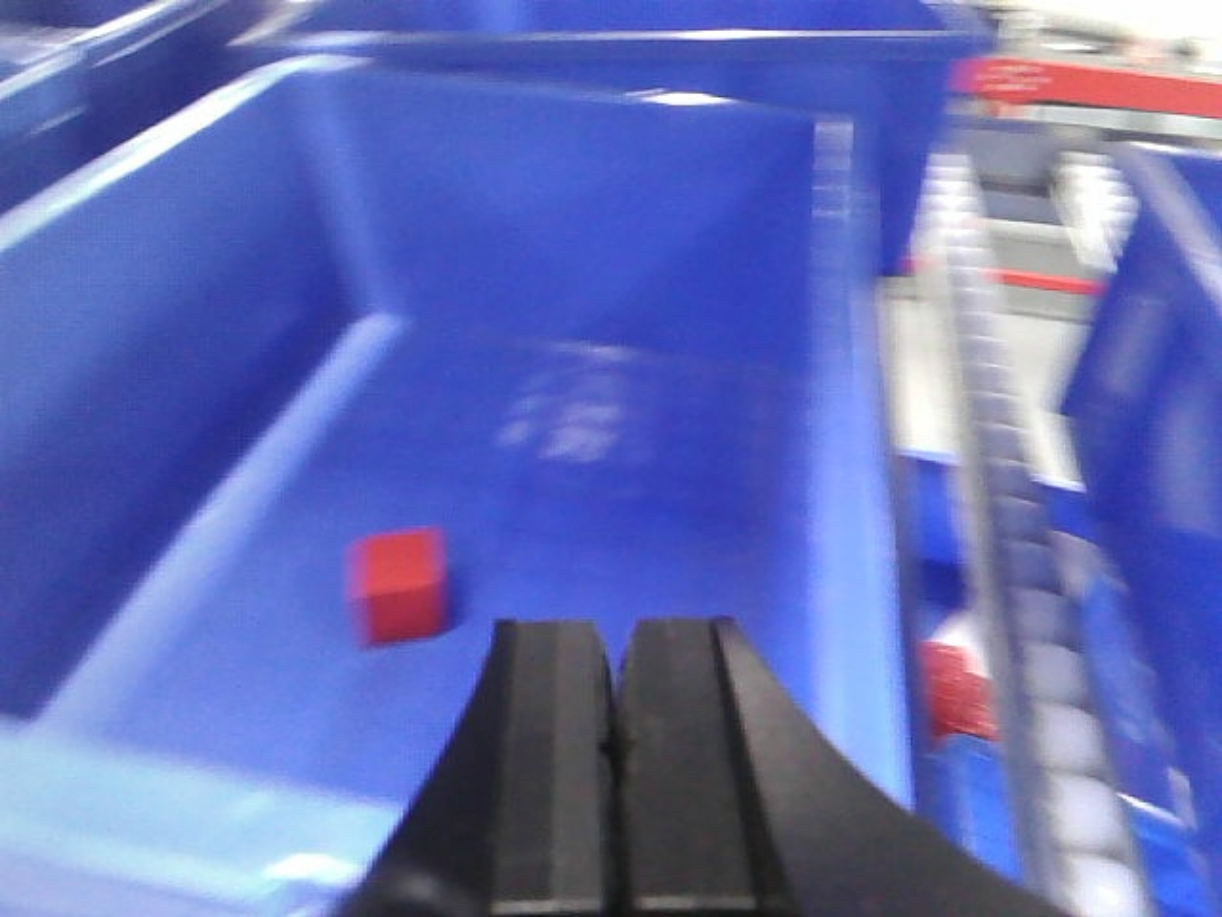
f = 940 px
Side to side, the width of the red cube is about 42mm.
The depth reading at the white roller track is 593mm.
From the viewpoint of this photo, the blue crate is 533mm away.
